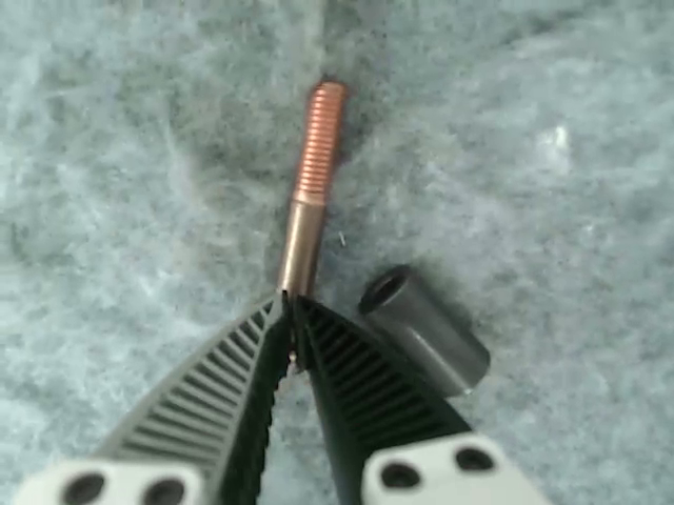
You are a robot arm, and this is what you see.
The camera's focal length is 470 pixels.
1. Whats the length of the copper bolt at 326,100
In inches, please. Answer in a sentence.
A ruler laid along the copper bolt at 326,100 would read about 2.1 inches.
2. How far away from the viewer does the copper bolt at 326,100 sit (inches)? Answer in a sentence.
The scene depth at the copper bolt at 326,100 is 4.5 inches.
